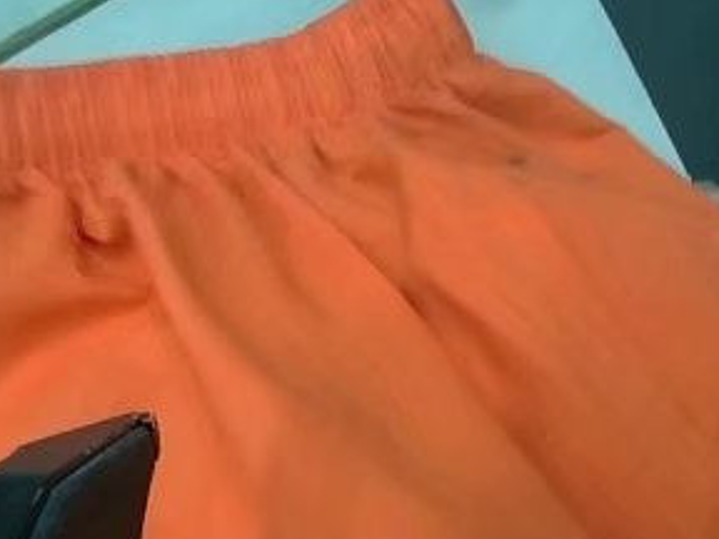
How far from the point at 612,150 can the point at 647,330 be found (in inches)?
2.44

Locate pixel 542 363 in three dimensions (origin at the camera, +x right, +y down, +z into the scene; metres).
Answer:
(0.032, 0.017, 0.170)

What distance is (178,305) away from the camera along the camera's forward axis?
0.20 m

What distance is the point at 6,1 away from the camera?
341 millimetres

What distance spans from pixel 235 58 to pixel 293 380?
0.10 m

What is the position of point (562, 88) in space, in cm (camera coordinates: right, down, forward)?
(4.8, -4.2, 23.8)

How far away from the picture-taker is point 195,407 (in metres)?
0.19

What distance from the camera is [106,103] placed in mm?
251

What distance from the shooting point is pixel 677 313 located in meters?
0.17

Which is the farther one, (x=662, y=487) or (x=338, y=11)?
(x=338, y=11)

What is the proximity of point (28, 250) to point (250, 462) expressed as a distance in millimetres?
81

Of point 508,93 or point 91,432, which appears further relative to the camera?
point 508,93

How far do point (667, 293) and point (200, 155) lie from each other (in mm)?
118

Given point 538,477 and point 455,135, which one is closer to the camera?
point 538,477

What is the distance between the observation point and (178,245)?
0.712ft

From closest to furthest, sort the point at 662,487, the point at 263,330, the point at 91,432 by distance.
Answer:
the point at 91,432, the point at 662,487, the point at 263,330

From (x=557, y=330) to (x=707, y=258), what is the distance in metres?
0.03

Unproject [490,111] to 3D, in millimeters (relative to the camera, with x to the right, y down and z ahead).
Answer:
(30, -36, 235)

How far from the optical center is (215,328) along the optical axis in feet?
0.64

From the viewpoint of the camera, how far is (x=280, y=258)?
0.697 ft

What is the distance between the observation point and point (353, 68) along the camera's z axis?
24.6 centimetres

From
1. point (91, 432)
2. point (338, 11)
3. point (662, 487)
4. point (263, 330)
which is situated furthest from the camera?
point (338, 11)
